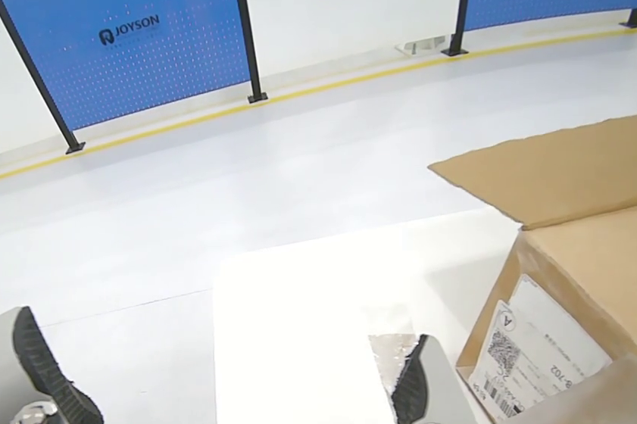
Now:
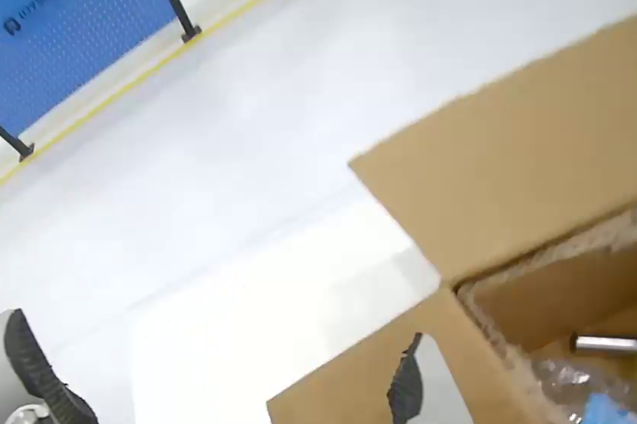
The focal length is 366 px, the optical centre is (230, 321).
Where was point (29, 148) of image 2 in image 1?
[80, 145]
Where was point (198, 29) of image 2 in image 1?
[264, 96]
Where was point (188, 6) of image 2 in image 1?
[261, 75]
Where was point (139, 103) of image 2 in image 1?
[196, 137]
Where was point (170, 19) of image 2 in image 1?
[244, 80]
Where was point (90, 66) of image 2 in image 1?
[161, 94]
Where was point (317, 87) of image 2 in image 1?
[361, 168]
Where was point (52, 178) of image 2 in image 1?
[95, 175]
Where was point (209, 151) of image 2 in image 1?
[252, 192]
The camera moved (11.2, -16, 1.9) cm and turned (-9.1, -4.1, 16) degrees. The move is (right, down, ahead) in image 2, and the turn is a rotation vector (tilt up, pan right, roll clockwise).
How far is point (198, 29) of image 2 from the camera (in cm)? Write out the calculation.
In image 1: (264, 96)
Lens distortion: too large to triangulate
Depth by eye ≈ 226.8 cm
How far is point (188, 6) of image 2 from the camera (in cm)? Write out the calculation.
In image 1: (261, 75)
Lens distortion: too large to triangulate
Depth by eye ≈ 216.3 cm
